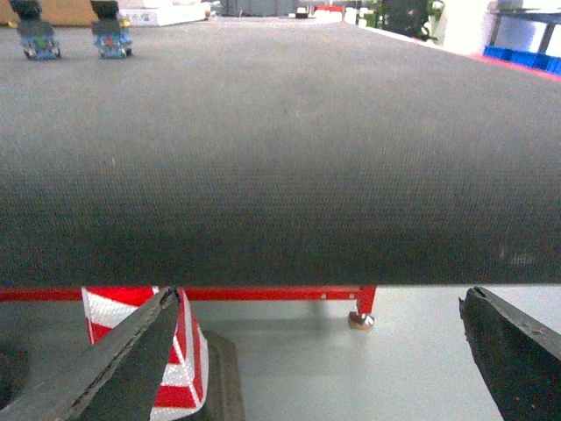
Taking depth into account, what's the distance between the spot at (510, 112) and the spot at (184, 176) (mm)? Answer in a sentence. A straight line from the spot at (510, 112) to the spot at (184, 176) would be 234 mm long.
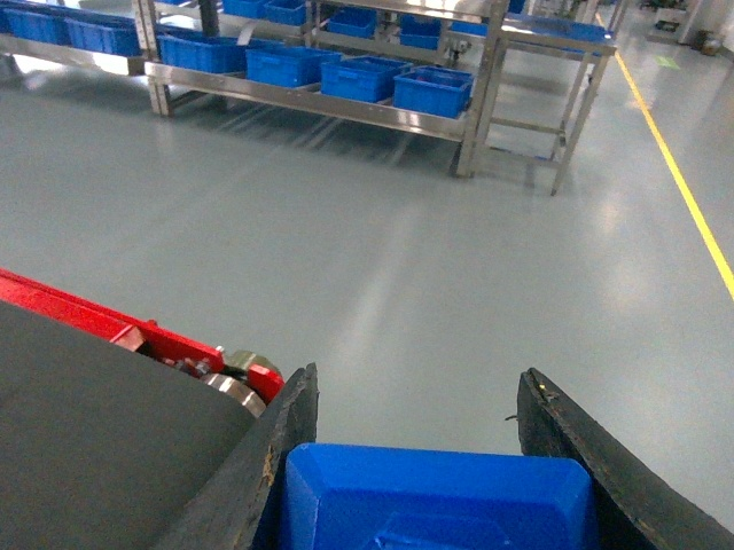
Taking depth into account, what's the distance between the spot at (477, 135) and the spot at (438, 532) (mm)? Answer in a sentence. A straight line from the spot at (477, 135) to the spot at (438, 532) would be 2706 mm long.
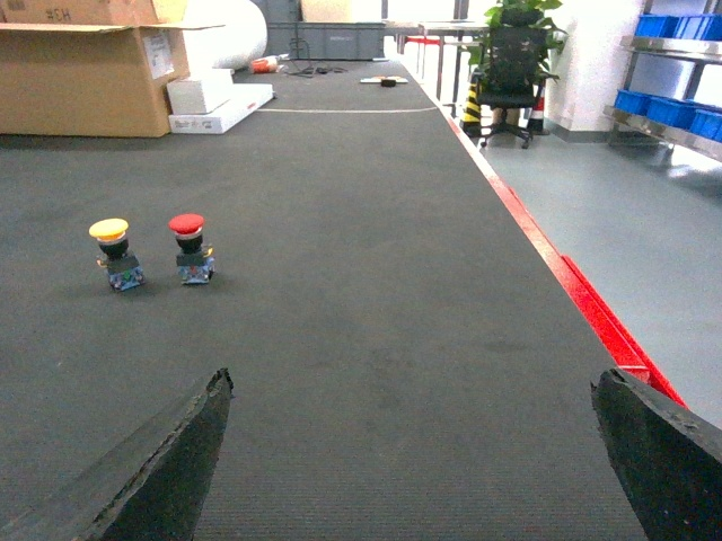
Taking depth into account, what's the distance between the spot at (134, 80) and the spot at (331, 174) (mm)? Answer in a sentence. A straight line from the spot at (134, 80) to the spot at (331, 174) would be 564 mm long.
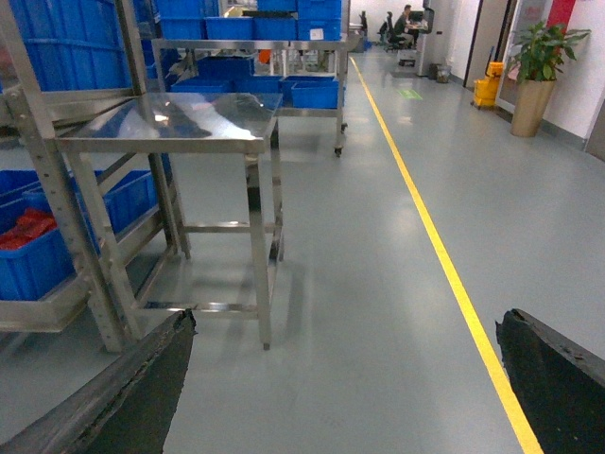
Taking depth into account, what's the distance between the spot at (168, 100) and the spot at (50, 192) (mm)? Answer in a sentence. A straight line from the spot at (168, 100) to the spot at (50, 192) would be 562 mm long.
